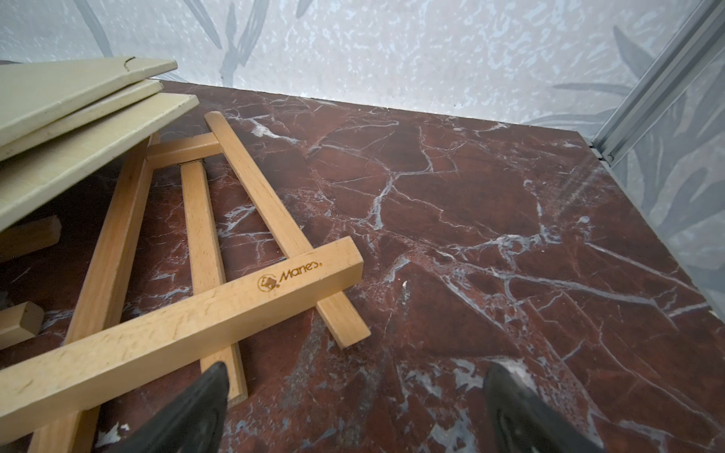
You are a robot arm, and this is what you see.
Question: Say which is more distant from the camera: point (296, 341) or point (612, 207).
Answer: Point (612, 207).

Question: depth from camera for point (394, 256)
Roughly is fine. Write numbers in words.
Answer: Twenty-two centimetres.

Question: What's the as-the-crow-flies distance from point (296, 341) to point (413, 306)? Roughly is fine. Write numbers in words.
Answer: Nine centimetres.

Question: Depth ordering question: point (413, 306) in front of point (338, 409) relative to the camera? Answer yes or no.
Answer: No.

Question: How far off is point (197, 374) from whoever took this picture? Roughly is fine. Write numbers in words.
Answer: Sixteen centimetres.

